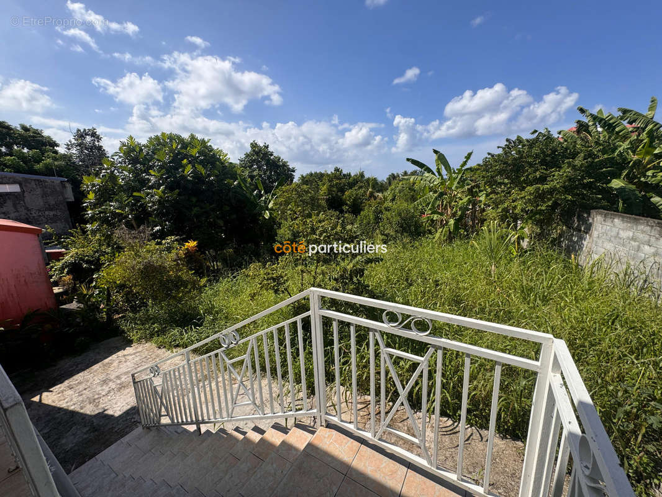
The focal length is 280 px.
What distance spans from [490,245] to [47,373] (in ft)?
28.0

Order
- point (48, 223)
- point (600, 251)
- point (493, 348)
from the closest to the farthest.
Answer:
1. point (493, 348)
2. point (600, 251)
3. point (48, 223)

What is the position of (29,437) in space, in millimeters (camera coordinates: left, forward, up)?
(969, 890, -605)

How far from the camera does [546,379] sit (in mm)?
1188

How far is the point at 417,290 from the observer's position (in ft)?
13.7

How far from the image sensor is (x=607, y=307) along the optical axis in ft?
10.2

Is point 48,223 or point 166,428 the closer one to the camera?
point 166,428

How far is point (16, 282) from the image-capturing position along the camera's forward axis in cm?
554

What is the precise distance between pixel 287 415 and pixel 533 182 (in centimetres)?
575

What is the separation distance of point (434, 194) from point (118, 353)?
8350 mm

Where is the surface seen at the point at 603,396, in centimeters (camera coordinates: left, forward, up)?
(-222, 225, -120)

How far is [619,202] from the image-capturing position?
5.18 m

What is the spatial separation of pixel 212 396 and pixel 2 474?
1819mm

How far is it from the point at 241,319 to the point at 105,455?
7.77ft

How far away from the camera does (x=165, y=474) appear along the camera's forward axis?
8.43 ft

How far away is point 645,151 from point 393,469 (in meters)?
7.10

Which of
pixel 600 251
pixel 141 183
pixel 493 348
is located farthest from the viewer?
pixel 141 183

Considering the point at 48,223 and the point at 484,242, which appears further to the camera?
the point at 48,223

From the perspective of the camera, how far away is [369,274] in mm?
5277

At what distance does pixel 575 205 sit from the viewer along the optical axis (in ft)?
16.0

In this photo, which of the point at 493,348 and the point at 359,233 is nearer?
the point at 493,348

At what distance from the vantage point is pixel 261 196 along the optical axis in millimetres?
12211

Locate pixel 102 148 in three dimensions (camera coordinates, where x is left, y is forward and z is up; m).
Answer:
(20.05, 24.28, 8.73)
